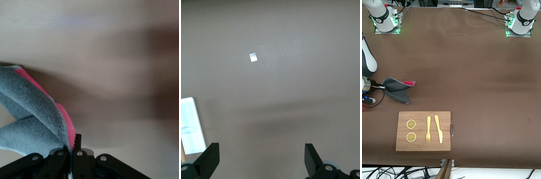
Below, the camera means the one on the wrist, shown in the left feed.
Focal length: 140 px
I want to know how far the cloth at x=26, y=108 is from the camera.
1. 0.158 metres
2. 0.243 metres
1.
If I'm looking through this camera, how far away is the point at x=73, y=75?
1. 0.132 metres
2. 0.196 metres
2.
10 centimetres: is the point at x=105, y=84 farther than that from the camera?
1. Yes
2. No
1.
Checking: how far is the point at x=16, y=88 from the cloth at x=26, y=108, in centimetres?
2.6 centimetres
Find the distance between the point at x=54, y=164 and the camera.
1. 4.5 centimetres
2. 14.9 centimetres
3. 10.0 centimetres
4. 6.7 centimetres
3.
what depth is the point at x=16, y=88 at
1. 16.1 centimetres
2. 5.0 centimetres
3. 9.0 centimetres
1.
